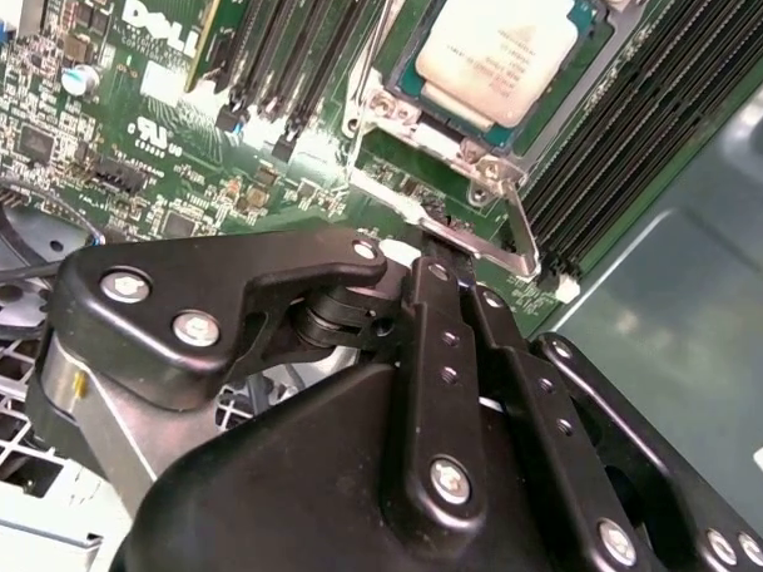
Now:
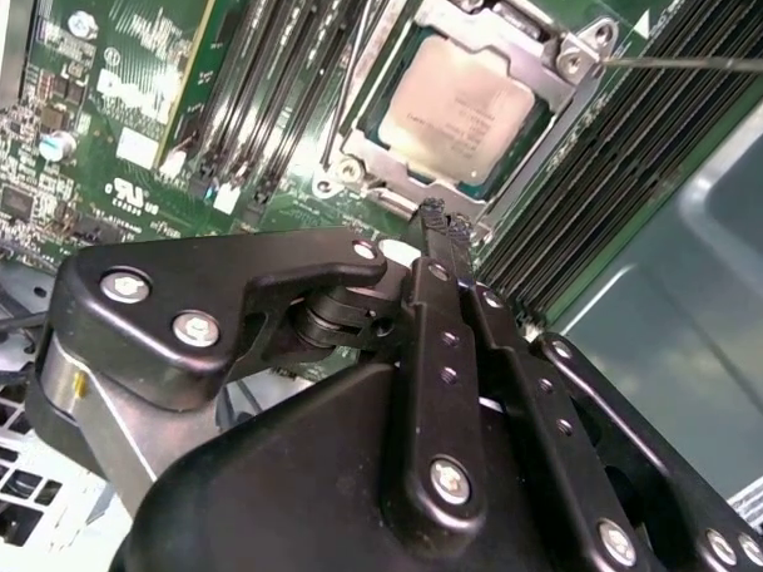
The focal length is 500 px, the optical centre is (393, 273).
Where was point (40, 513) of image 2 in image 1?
[60, 467]
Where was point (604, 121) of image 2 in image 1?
[647, 52]
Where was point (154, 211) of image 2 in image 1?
[178, 153]
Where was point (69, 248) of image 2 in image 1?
[89, 194]
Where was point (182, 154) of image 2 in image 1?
[211, 84]
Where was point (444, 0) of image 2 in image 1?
out of view
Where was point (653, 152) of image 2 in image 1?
[696, 88]
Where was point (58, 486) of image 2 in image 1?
hidden
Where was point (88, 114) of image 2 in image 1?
[112, 46]
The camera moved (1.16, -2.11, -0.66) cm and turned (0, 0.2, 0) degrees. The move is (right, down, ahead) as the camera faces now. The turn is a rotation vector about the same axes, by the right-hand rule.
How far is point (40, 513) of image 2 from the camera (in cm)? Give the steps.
In image 1: (60, 467)
Lens distortion: small
Without the rotation = (60, 467) rotated by (0, -0.2, 0) degrees = (57, 467)
Shift in y = 467 − 513 = -46 px
Pixels from centre = 467 − 273 = 194 px
Depth = (focal length × move down − pixels from centre × move ahead) / shift = (500 × (-2.11) − 194 × (-0.66)) / (-46) = (-1055 − (-128.04)) / (-46) = -926.96 / (-46) = 20.2 cm
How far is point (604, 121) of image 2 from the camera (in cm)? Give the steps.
In image 1: (647, 52)
Lens distortion: small
Without the rotation = (647, 52) rotated by (0, -0.2, 0) degrees = (645, 52)
Shift in y = 52 − 121 = -69 px
Pixels from centre = 52 − 273 = -221 px
Depth = (focal length × move down − pixels from centre × move ahead) / shift = (500 × (-2.11) − (-221) × (-0.66)) / (-69) = (-1055 − 145.86) / (-69) = -1200.86 / (-69) = 17.4 cm
